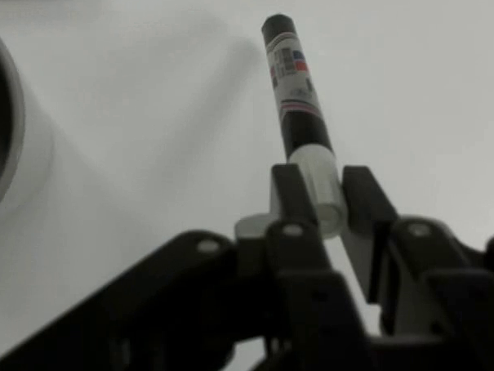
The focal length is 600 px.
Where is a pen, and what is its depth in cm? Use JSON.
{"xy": [302, 123], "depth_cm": 19.5}
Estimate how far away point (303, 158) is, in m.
0.180
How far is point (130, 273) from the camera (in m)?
0.112
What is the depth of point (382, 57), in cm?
32.5
